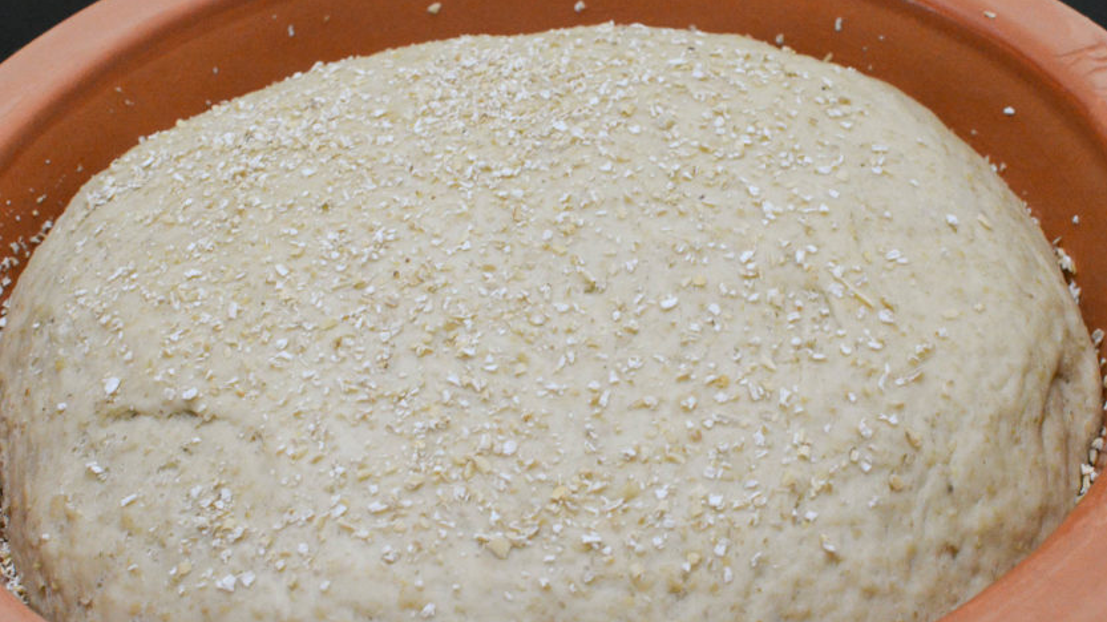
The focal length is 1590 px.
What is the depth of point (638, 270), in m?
0.379
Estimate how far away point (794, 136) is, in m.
0.409
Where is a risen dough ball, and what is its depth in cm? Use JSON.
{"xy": [538, 386], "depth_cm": 36.5}
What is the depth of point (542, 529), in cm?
34.9
